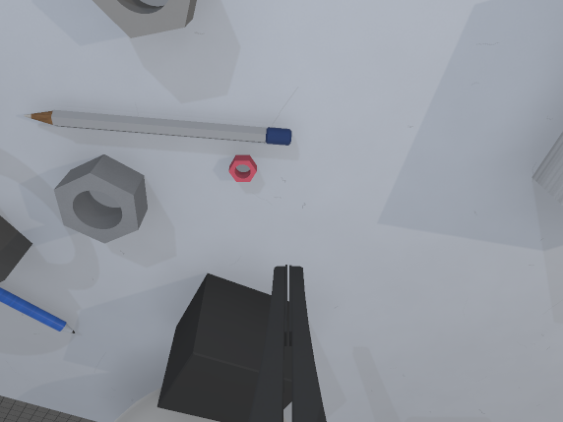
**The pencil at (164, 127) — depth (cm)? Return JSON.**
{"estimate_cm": 18.9}

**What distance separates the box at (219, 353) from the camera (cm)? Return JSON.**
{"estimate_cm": 21.3}

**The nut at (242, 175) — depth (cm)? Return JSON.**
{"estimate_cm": 21.0}

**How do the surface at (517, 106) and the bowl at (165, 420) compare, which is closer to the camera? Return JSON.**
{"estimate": "surface at (517, 106)"}

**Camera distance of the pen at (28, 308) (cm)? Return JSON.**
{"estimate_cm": 26.2}

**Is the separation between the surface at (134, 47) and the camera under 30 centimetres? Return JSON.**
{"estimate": true}

